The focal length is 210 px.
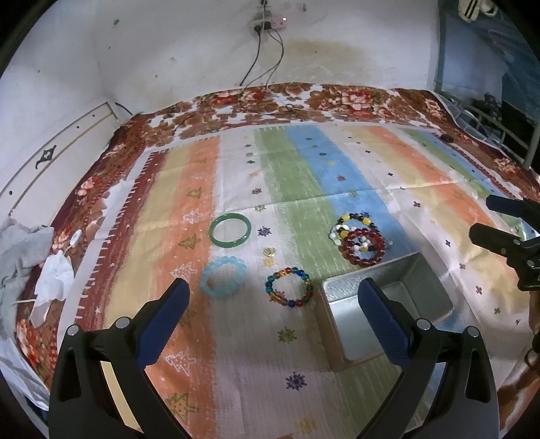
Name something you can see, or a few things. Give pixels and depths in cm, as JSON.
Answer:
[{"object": "metal tin", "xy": [403, 296], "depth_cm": 24.1}]

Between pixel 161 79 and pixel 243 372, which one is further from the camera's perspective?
pixel 161 79

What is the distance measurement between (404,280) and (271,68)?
1131 mm

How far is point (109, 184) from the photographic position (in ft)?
1.669

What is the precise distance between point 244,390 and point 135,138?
3.330 feet

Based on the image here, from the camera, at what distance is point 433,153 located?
1.865 feet

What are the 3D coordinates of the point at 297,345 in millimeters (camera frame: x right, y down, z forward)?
(29, 145, 214)

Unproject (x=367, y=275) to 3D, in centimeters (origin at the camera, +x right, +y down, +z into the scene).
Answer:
(10.9, 6.1, 21.9)

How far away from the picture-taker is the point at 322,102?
0.864m

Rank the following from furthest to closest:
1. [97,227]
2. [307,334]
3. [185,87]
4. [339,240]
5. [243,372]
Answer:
[185,87], [97,227], [339,240], [307,334], [243,372]

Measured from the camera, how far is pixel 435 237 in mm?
309

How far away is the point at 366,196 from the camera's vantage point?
0.403 meters

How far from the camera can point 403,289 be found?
24.9cm

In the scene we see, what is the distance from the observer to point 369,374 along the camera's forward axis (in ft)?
0.574

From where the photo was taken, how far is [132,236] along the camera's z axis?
0.357 meters

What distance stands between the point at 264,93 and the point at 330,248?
937mm

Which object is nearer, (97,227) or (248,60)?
(97,227)

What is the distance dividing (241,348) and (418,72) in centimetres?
167.9
